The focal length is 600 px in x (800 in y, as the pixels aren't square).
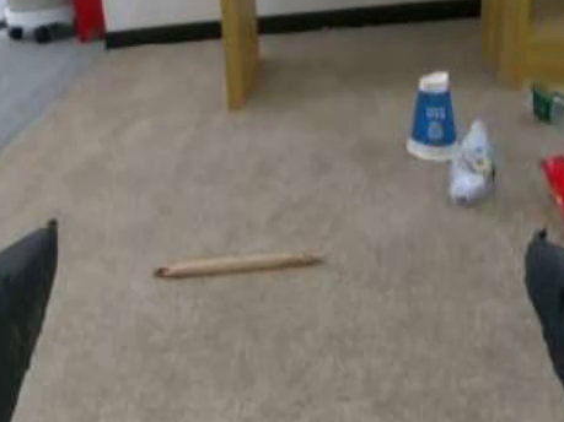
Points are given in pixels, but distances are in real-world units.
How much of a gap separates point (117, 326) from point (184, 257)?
0.168m

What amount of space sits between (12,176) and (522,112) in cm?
114.4

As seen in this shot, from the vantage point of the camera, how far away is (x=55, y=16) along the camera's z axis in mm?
2358

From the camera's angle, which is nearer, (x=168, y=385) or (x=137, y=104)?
(x=168, y=385)

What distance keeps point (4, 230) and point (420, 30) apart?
53.03 inches

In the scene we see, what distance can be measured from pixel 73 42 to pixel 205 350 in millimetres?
1785

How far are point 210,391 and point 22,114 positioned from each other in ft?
3.972

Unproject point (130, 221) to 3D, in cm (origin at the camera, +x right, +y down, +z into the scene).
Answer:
(-28.5, 1.6, 111.7)

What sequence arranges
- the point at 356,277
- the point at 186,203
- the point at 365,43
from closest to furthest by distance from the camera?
the point at 356,277 → the point at 186,203 → the point at 365,43

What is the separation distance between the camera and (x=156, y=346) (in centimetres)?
82.4

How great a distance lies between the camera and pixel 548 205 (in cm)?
103.3

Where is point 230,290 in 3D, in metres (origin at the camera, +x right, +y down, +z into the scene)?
(-0.080, 0.092, 0.915)

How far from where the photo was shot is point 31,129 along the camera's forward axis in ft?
5.140

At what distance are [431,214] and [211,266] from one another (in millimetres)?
383

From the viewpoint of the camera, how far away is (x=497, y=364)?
74.1 centimetres

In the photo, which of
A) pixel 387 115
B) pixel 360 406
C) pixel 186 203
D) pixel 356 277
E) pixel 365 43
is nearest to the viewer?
pixel 360 406

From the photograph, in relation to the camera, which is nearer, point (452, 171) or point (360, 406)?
point (360, 406)

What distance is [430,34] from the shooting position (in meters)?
1.909

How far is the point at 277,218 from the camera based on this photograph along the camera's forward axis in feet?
3.529

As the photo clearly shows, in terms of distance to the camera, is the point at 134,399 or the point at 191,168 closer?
the point at 134,399

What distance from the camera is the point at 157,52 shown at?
2.049 m

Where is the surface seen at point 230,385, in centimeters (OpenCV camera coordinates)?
(-6.6, 16.7, 75.1)

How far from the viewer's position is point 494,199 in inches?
41.87
